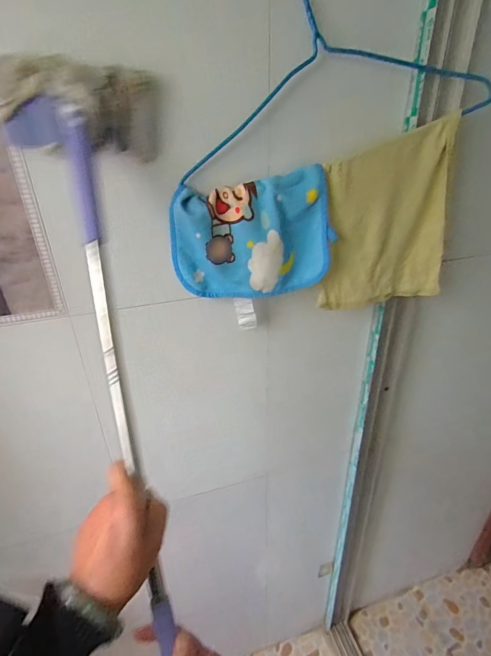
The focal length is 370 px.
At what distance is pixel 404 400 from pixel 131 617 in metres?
1.158

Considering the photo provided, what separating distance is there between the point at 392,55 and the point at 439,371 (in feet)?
3.324

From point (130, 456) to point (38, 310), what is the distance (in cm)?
27.6

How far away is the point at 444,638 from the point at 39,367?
157.0 centimetres

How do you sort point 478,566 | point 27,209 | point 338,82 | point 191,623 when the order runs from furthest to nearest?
point 478,566
point 191,623
point 338,82
point 27,209

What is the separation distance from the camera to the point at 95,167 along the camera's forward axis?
41.3cm

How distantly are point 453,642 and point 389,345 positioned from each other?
124.3 centimetres

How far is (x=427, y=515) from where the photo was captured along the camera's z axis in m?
1.379

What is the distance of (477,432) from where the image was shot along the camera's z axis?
1.222 metres

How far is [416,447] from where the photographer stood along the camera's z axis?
52.84 inches

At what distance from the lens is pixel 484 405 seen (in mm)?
1186

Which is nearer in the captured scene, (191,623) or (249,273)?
(249,273)

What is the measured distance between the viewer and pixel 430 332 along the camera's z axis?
52.47 inches

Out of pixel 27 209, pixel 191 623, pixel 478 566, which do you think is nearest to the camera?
pixel 27 209

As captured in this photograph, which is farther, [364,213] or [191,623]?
[191,623]

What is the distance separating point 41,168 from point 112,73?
0.452 ft

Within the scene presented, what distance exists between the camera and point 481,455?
123.9 cm

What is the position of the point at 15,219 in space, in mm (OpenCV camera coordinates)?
(-285, -134, 462)

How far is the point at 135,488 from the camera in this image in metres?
0.365

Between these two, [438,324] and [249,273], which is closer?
[249,273]

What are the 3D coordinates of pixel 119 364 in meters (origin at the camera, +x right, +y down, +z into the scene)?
(-0.130, 0.038, 0.385)

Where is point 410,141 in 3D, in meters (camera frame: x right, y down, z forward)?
(0.230, -0.260, 0.521)

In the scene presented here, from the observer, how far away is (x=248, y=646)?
1.225m
